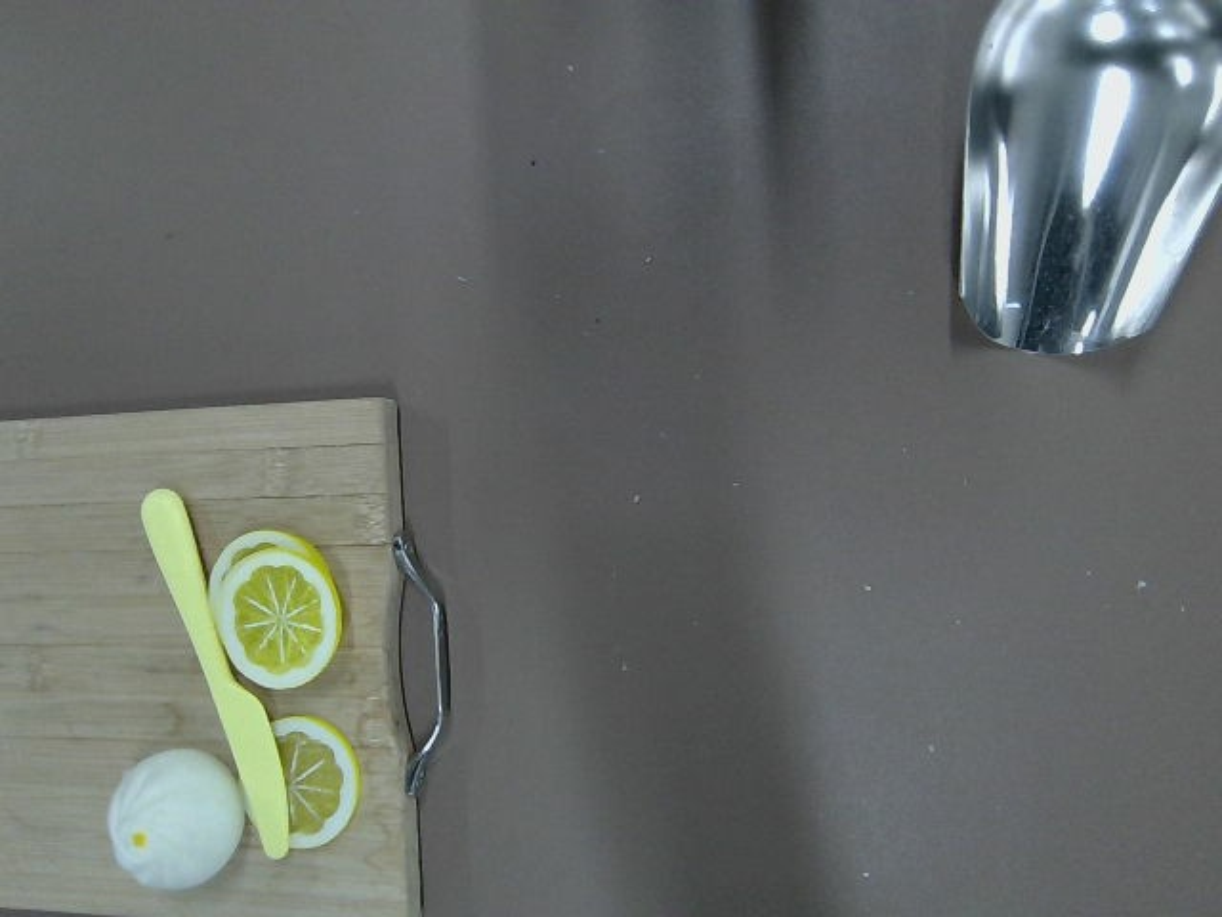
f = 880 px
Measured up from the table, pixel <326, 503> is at 0.7 inches.
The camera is 14.9 inches above the table.
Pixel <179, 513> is 0.9 inches above the table.
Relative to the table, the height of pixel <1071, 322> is 0.6 inches.
